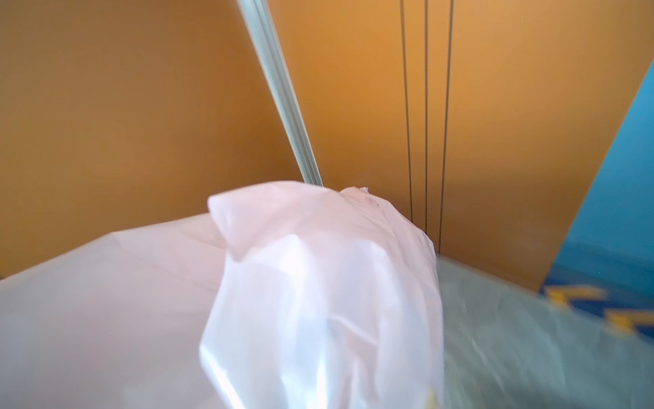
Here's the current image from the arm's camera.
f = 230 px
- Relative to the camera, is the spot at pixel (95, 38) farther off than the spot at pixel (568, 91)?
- Yes.
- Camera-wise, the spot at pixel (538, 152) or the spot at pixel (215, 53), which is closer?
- The spot at pixel (538, 152) is closest.
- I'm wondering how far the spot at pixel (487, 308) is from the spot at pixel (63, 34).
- Roughly 89.2 cm.
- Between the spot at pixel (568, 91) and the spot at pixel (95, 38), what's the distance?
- Best guess: 70.8 cm.
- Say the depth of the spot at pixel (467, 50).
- Roughly 33.7 cm.
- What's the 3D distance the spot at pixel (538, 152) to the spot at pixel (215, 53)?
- I'd say 63.7 cm.
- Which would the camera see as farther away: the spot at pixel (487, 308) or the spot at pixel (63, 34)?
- The spot at pixel (487, 308) is farther.
